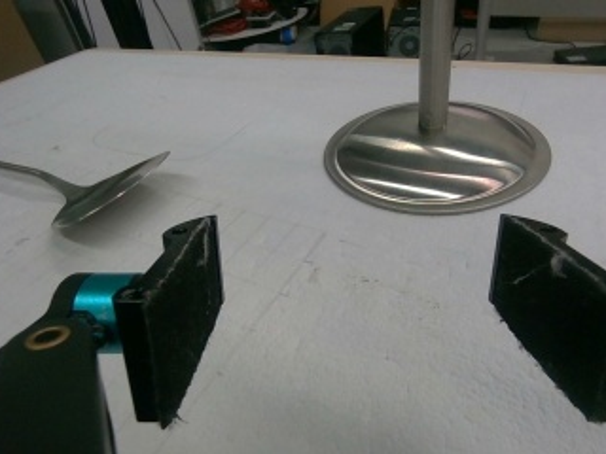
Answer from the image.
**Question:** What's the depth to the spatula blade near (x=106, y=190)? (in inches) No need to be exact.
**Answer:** around 11 in

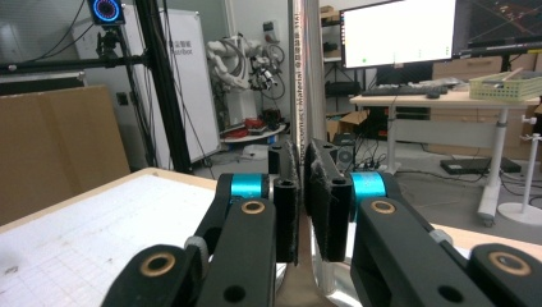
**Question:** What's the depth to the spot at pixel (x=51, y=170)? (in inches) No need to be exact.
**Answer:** around 67 in

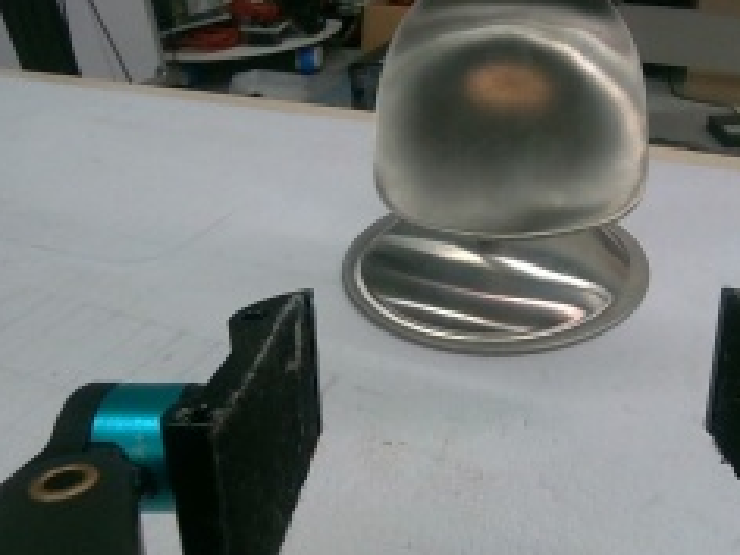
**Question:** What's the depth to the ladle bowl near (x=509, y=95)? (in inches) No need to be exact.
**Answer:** around 9 in

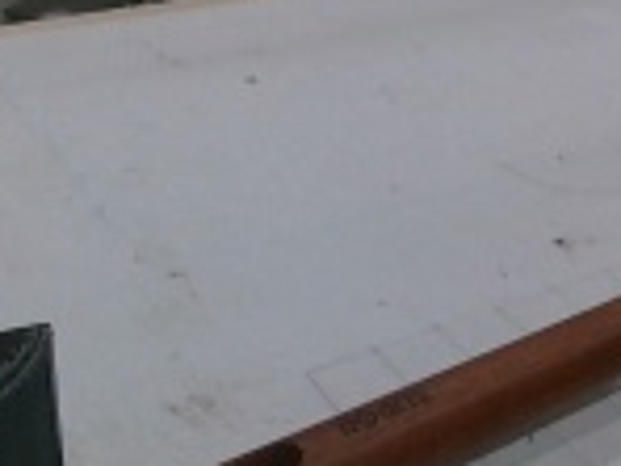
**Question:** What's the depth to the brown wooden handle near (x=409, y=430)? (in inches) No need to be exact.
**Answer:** around 7 in

